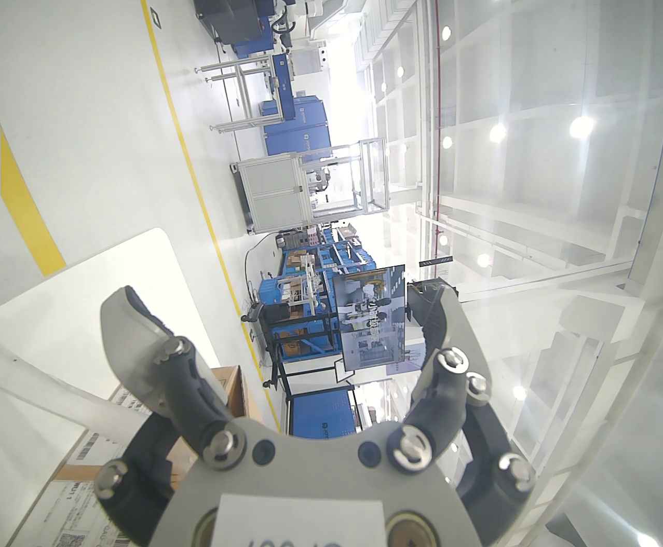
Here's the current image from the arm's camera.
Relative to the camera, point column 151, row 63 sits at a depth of 1.5 m.
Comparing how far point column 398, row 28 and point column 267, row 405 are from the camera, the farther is point column 398, row 28.
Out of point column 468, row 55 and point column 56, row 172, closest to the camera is point column 56, row 172.
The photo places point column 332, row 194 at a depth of 4.7 m.
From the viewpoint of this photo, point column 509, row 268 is 5.9 m away.
